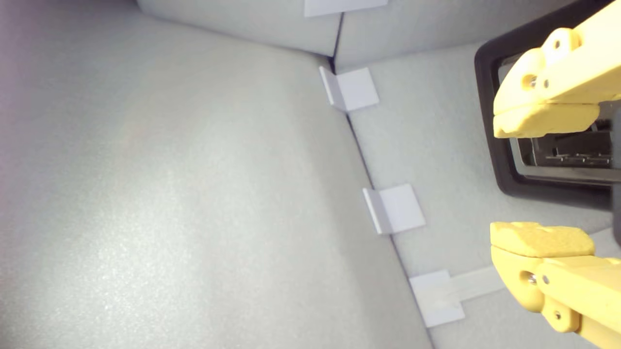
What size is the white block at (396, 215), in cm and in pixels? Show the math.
Real size ~ 7.7 cm
Endpoints: (388, 188), (402, 231)
Apparent size = sqrt((402 - 388)**2 + (231 - 188)**2) = 45 px
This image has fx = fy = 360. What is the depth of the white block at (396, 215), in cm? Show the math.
Depth = focal length * real size / apparent size = 360 * 7.7 / 45 = 61.6 cm
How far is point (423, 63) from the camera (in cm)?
69.9
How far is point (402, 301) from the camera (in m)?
0.513
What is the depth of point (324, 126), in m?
0.595
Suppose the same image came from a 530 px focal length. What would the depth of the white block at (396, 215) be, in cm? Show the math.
Depth = focal length * real size / apparent size = 530 * 7.7 / 45 = 90.7 cm
